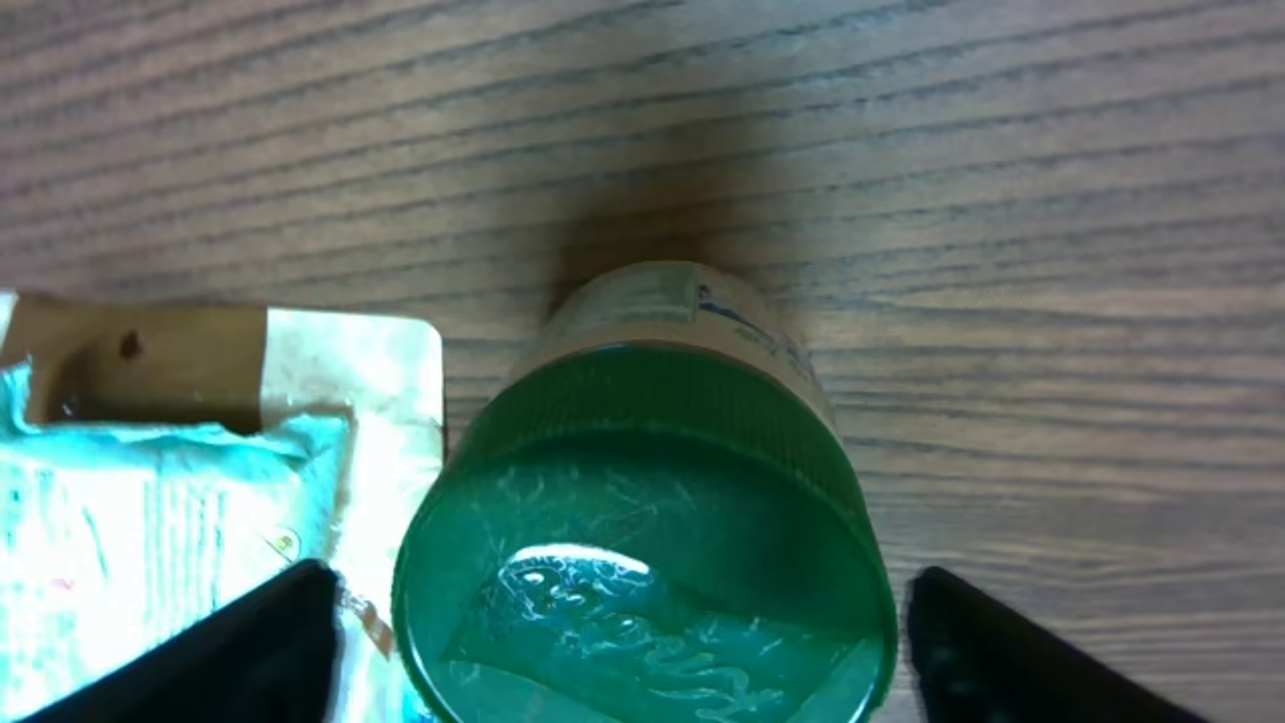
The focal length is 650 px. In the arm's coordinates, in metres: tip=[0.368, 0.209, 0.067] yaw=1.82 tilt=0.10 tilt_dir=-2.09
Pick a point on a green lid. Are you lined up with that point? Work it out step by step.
Green lid: pixel (639, 581)
Where the gripper would land: (635, 597)
Error right in the picture ≈ 0.001 m
Error up in the picture ≈ 0.016 m
Picture right, in the arm's axes = (cos(yaw), sin(yaw)) = (cos(1.82), sin(1.82)) = (-0.247, 0.969)
Picture up, in the arm's axes = (-sin(yaw), cos(yaw)) = (-0.969, -0.247)
Move = error right * picture right + error up * picture up = 0.001 * (-0.247, 0.969) + 0.016 * (-0.969, -0.247) = (-0.016, -0.003) m
New position = tip + move = (0.368, 0.209) + (-0.016, -0.003) = (0.352, 0.206) m
Distance to move = sqrt((-0.016)^2 + (-0.003)^2) = 0.016 m
Lined up (within 0.02 m)? 0.016 < 0.02, so yes
